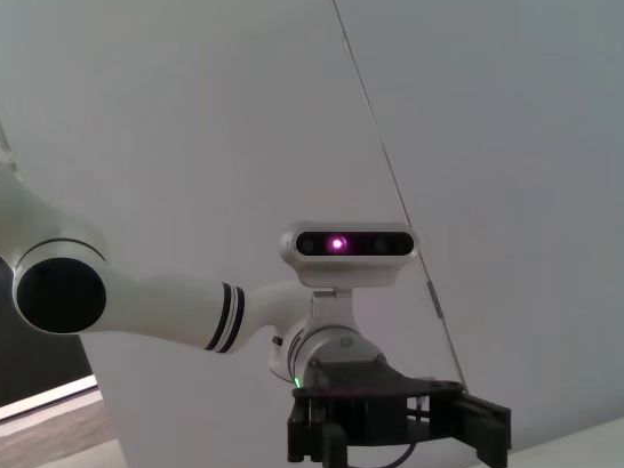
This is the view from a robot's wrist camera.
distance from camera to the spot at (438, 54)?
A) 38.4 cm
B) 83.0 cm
B

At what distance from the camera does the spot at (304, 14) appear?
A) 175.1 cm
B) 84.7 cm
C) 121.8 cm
B

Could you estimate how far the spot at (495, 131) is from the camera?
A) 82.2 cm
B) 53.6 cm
A

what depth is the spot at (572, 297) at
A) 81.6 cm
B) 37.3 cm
A

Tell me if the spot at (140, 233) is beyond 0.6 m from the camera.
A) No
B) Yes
B

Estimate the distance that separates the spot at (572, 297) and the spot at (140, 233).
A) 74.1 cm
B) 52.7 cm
B

